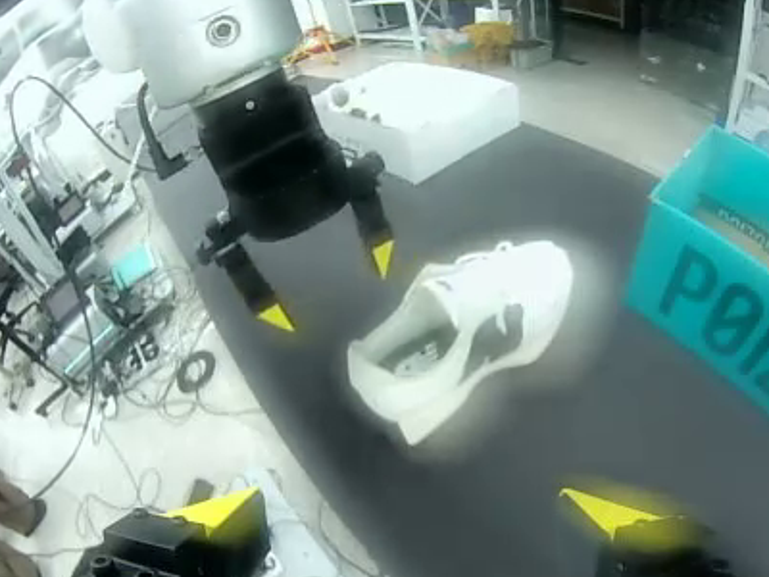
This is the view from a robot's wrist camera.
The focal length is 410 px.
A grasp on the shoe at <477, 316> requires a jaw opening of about 12 cm.
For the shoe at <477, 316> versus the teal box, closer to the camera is the shoe.
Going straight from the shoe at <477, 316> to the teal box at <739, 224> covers 49 cm.
